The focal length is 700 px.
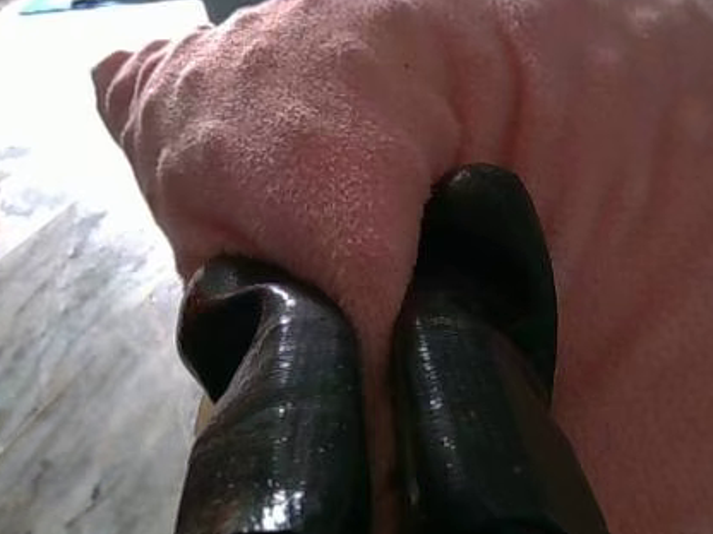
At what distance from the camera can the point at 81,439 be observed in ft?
2.795

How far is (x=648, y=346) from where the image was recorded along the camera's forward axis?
95mm

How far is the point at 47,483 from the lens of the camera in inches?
31.74

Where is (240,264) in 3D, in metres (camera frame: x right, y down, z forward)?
(-0.014, 0.000, 0.084)

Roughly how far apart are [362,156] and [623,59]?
0.064 metres

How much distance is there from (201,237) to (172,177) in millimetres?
11

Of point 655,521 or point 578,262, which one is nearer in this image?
point 655,521

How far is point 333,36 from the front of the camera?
4.02 inches

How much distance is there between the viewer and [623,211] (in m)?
0.108

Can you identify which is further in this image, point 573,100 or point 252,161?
point 573,100

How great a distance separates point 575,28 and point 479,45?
0.022m

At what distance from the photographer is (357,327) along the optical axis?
73 millimetres

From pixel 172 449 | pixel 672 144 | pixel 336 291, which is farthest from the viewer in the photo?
pixel 172 449

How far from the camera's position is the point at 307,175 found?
82mm

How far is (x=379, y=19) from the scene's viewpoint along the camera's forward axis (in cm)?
10.6

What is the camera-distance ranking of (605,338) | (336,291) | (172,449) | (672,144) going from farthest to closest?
1. (172,449)
2. (672,144)
3. (605,338)
4. (336,291)

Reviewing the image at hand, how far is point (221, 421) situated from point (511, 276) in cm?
3.9

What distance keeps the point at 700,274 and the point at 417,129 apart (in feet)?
0.150

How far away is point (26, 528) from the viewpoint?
0.764m

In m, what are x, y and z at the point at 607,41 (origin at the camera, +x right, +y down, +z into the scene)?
(0.044, -0.040, 0.124)

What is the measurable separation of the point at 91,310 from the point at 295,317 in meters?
1.046

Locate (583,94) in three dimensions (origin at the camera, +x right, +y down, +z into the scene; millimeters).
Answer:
(37, -28, 115)

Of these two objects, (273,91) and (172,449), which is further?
(172,449)
